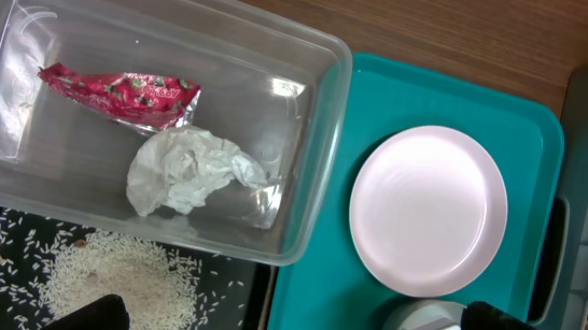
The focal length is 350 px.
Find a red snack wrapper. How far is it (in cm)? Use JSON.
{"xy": [145, 100], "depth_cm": 32.6}
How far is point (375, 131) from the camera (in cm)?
38.8
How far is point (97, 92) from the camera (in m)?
0.304
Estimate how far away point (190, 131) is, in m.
0.311
